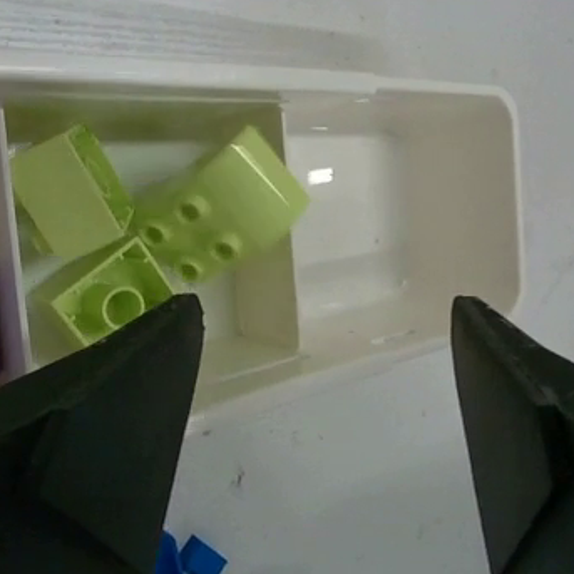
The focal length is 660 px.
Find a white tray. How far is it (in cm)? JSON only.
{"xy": [407, 163], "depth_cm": 31.0}
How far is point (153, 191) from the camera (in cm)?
22.8
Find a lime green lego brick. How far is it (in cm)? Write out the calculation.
Pixel: (72, 194)
Endpoints: (46, 141), (96, 249)
Size in the image = √((96 − 46)² + (249 − 141)²) = 119 px
True size ≈ 3.1 cm
Distance from the camera = focal length × true size / size in the image = 660 × 3.1 / 119 = 17.2 cm
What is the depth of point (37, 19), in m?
0.204
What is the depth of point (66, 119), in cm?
18.9
